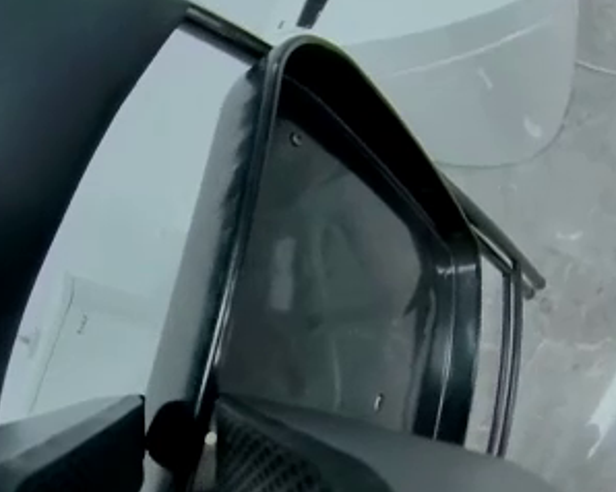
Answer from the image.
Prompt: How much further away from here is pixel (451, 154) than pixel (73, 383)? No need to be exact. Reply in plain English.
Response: Pixel (451, 154) sits deeper in the scene than pixel (73, 383), by 11 inches.

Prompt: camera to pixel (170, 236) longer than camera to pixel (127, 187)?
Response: Yes

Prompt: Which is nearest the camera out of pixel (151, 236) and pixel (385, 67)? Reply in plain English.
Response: Looking at pixel (151, 236) and pixel (385, 67), what sits nearer the lens is pixel (385, 67).

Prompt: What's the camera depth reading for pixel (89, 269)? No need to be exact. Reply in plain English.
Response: Along the camera's viewing axis, pixel (89, 269) is 32 inches out.

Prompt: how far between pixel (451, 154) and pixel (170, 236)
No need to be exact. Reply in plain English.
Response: Pixel (451, 154) and pixel (170, 236) sit about 33 inches from each other.

